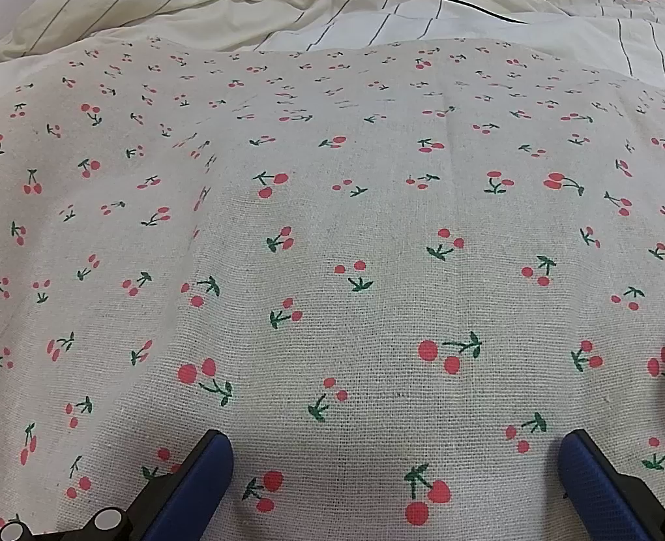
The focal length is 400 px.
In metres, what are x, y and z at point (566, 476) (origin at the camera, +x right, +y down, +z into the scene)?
(0.057, 0.050, 0.077)

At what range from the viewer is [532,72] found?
0.27m

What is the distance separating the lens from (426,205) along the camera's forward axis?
0.14m

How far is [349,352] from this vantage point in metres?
0.11

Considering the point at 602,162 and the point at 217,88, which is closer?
the point at 602,162

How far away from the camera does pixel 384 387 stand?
0.336 ft

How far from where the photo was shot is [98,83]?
0.23 m

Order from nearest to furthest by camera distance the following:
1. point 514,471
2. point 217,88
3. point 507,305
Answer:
point 514,471 < point 507,305 < point 217,88

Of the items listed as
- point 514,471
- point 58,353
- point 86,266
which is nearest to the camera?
point 514,471

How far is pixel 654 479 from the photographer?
7.0cm

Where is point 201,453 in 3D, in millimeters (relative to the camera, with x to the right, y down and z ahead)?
(-34, 43, 88)

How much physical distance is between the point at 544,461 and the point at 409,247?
78 millimetres

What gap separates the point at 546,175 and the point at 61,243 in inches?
9.04

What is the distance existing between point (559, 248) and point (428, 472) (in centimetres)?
9.0

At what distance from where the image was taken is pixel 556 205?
0.462 feet

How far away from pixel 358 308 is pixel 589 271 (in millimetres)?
81

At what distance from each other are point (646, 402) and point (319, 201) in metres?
0.13

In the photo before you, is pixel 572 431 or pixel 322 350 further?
pixel 322 350

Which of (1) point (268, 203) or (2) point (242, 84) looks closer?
(1) point (268, 203)

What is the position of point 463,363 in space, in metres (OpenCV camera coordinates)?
(0.035, 0.025, 0.102)

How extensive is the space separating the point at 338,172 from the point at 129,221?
10.2 cm

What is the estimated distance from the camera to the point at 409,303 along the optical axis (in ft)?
0.38

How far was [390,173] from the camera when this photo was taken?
161 mm
